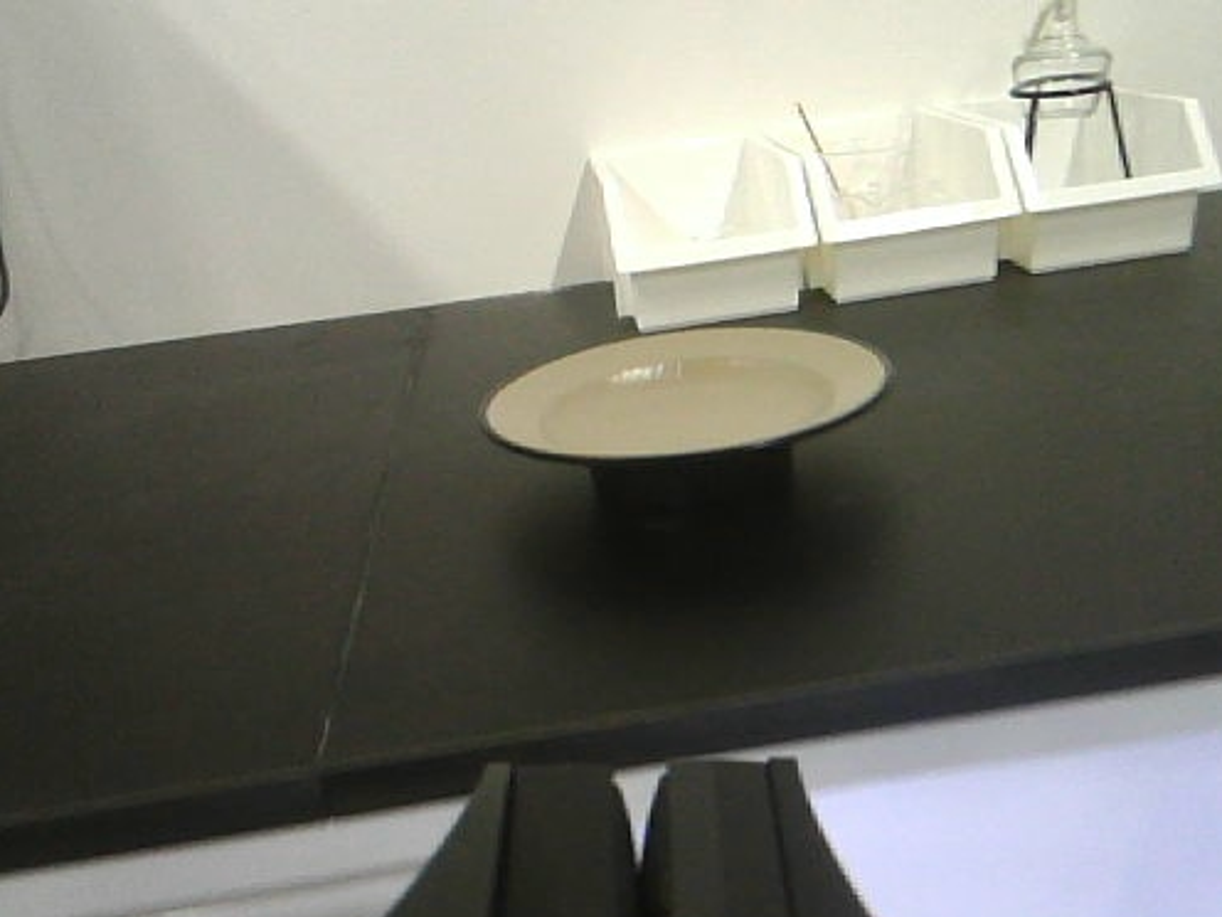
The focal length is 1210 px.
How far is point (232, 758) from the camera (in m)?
0.47
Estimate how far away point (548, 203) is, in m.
1.13
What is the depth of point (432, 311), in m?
1.12
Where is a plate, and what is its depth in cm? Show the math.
Location: (695, 393)
Edges: (483, 416), (887, 371)
Size in the image = √((887 − 483)² + (416 − 371)²) = 406 px
Actual size ≈ 21.8 cm
Distance from the camera = focal length × actual size / size in the image = 1210 × 21.8 / 406 = 65.0 cm
